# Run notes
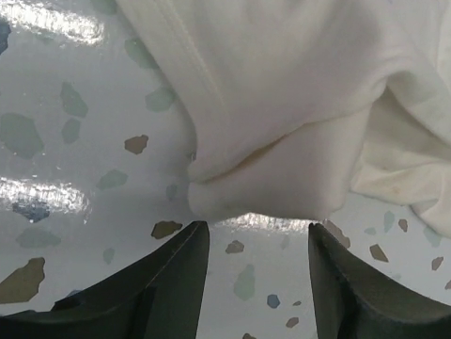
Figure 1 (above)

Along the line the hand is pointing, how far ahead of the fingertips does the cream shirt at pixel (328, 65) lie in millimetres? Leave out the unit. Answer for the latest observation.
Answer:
28
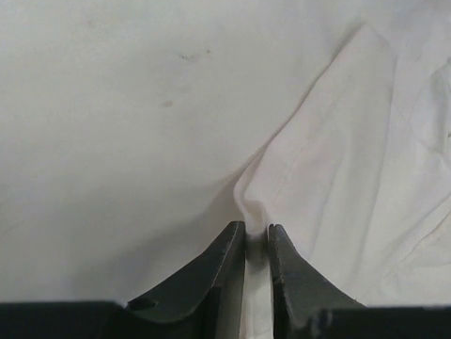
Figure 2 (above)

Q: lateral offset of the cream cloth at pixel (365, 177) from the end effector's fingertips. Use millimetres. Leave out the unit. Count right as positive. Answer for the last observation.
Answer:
69
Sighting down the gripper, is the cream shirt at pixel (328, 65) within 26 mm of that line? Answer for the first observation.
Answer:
Nope.
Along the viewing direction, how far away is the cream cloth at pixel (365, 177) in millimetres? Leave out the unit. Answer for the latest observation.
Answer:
250
